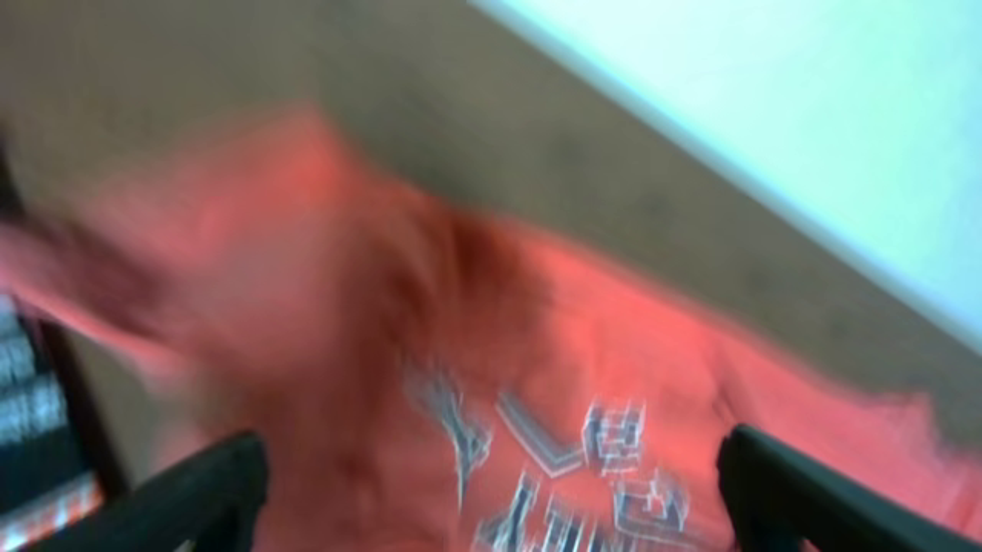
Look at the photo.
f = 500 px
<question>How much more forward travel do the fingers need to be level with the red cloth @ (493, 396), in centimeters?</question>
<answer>14.3</answer>
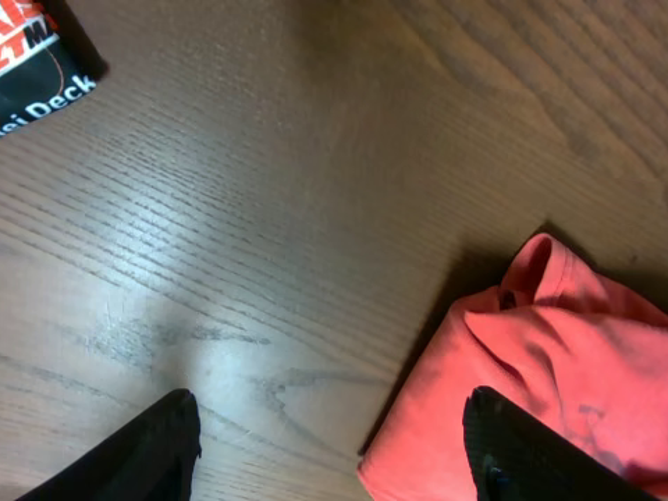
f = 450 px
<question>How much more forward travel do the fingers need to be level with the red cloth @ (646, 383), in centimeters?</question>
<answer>13.3</answer>
